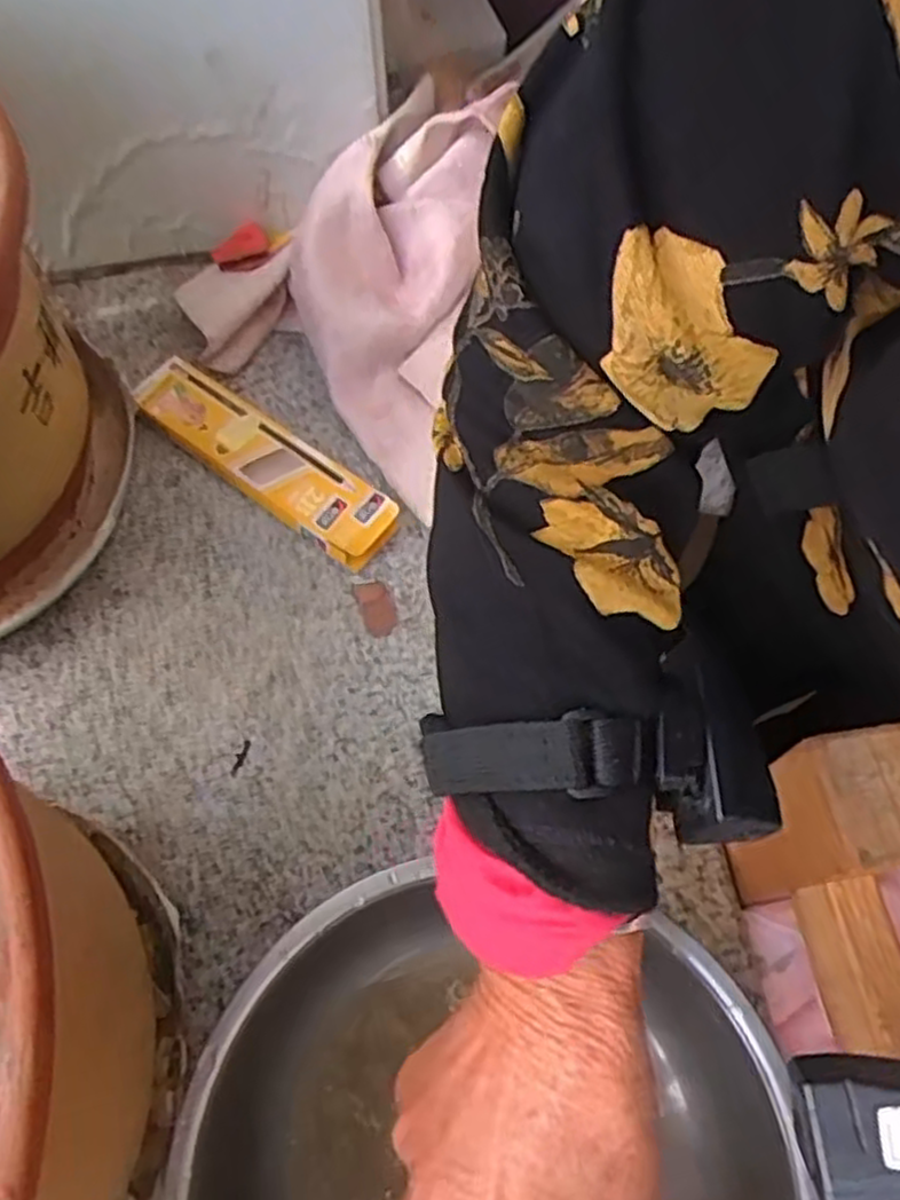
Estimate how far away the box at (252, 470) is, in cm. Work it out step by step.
Opposite edges: (142, 380), (386, 543)
Physical size ≈ 20.8 cm
Size in the image = √((386 - 142)² + (543 - 380)²) = 293 px
Focal length ≈ 850 px
Distance from the camera = focal length · physical size / size in the image = 850 · 20.8 / 293 = 60.3 cm
